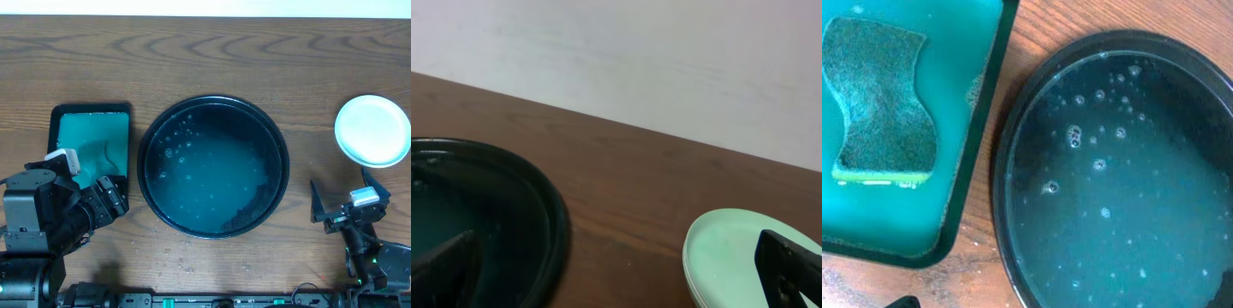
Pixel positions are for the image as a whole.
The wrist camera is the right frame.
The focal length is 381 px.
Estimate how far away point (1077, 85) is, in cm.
37.3
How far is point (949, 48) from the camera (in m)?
0.318
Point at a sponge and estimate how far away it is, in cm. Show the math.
Location: (880, 102)
Edge pixels: (870, 21), (887, 183)
Apparent size = √((887 - 870)² + (183 - 21)²) = 163 px
Physical size ≈ 11.9 cm
Depth = focal length · physical size / apparent size = 381 · 11.9 / 163 = 27.8 cm
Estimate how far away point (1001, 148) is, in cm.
32.3
